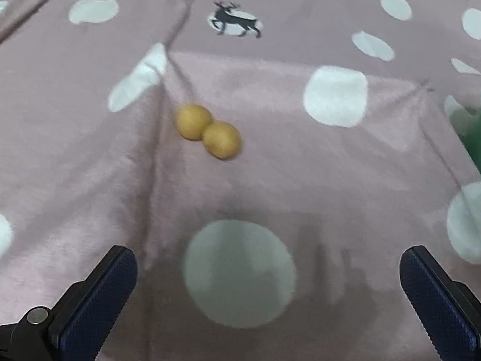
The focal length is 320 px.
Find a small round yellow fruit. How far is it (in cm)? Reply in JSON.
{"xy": [194, 119], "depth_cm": 22.3}
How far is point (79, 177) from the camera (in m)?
0.177
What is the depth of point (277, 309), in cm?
16.6
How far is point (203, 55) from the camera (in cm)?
26.5
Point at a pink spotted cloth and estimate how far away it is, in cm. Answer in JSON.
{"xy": [268, 341], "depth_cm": 15.2}
